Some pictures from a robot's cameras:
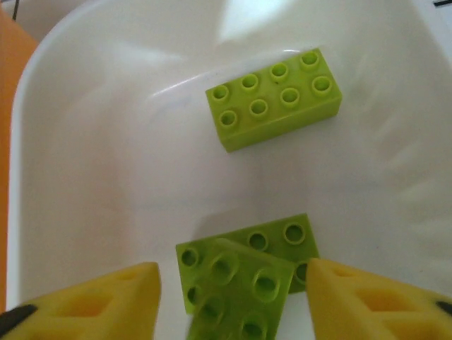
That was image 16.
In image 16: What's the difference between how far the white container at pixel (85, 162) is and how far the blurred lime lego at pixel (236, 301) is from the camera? ~3.9 centimetres
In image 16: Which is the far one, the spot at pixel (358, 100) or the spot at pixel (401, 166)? the spot at pixel (358, 100)
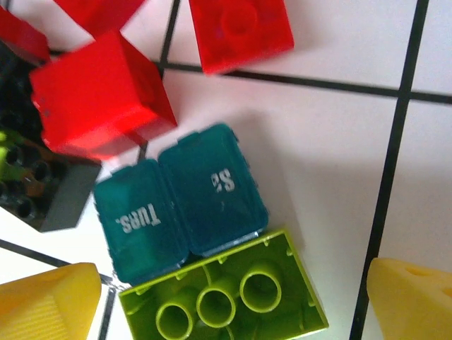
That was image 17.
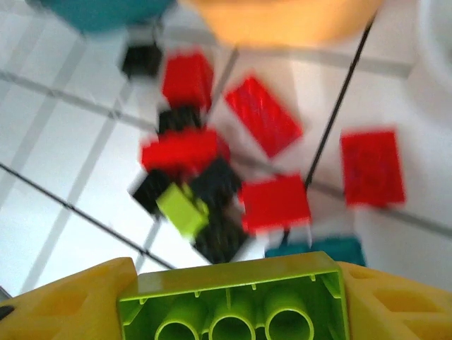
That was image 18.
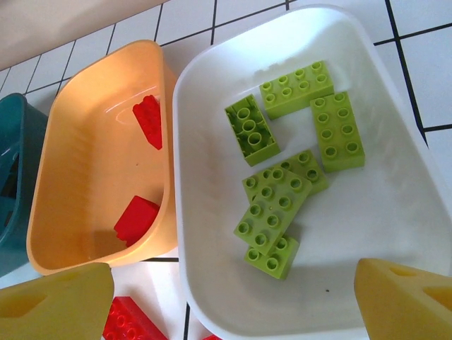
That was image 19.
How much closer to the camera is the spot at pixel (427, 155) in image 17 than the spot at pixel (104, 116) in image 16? 6.2 centimetres
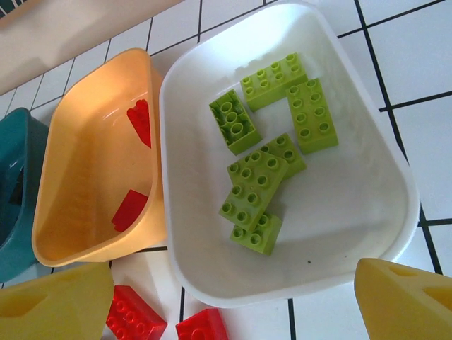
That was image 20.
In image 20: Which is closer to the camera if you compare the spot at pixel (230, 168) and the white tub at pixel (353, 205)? the white tub at pixel (353, 205)
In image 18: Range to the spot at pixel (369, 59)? ~20.9 centimetres
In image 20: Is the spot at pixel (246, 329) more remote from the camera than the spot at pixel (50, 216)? no
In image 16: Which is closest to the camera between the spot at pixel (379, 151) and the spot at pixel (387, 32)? the spot at pixel (387, 32)
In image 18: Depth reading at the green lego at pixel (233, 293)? ~7.9 centimetres
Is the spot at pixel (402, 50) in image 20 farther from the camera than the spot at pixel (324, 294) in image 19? yes
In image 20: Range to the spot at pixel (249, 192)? ~22.9 centimetres
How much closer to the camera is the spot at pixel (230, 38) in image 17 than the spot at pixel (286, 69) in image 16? 4.4 centimetres
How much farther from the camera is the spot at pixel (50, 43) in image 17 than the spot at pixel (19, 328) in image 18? 8.4 centimetres
